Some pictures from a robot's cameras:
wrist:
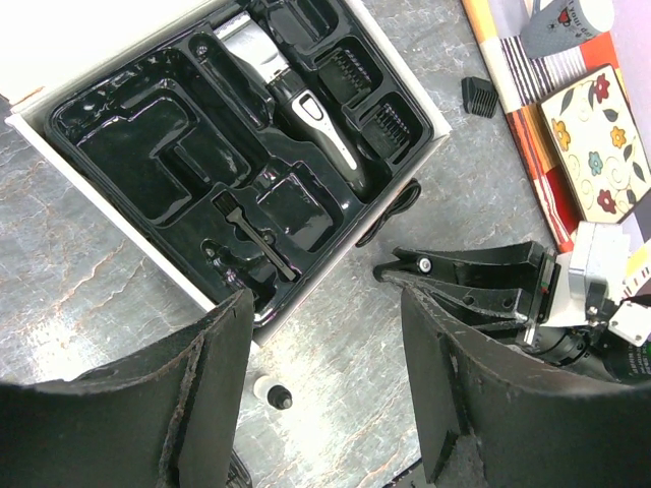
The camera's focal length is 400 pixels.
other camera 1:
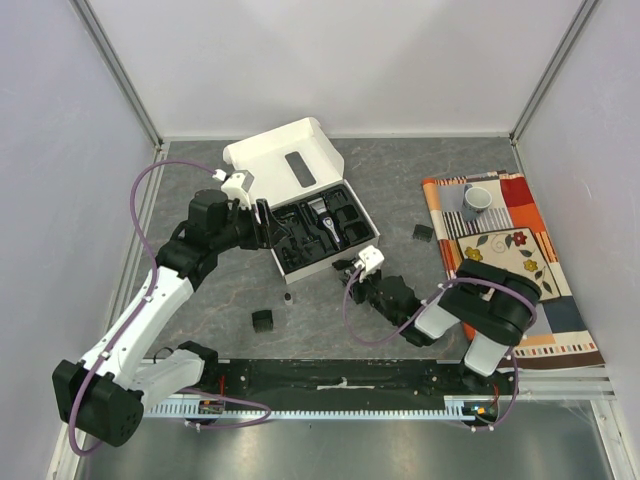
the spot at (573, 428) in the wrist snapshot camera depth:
4.9 centimetres
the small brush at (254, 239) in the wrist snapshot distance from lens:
29.0 centimetres
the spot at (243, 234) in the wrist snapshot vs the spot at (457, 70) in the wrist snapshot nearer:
the spot at (243, 234) in the wrist snapshot
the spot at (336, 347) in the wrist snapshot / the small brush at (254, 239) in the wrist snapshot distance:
14.0 centimetres
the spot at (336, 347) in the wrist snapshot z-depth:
37.0 centimetres
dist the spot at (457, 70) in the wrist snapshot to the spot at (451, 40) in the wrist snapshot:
3.8 centimetres
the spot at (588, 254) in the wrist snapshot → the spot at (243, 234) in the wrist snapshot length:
22.6 centimetres
